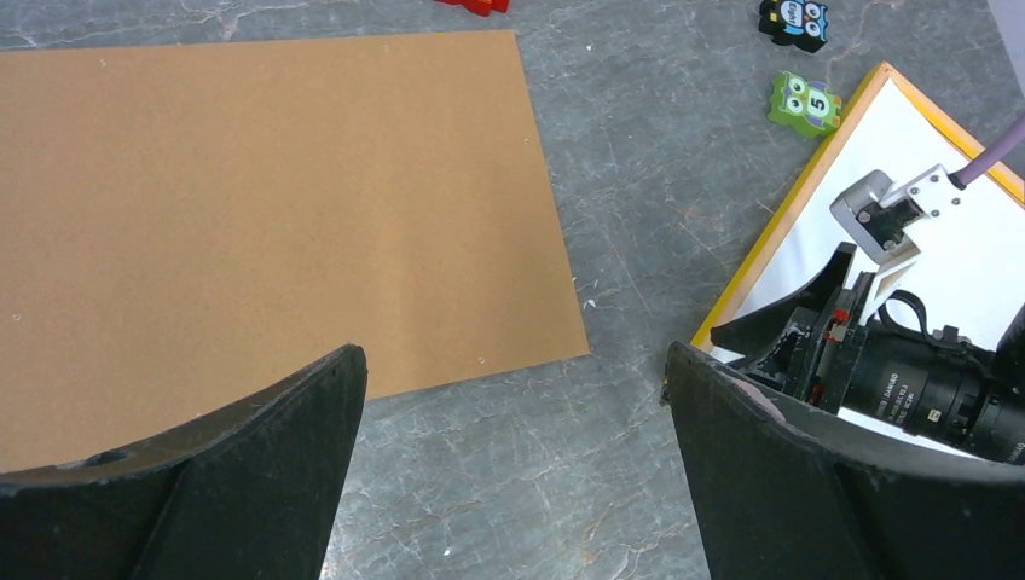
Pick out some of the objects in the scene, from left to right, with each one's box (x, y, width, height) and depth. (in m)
brown cardboard sheet: [0, 31, 589, 440]; 0.381 m
green owl toy: [768, 71, 73, 67]; 0.514 m

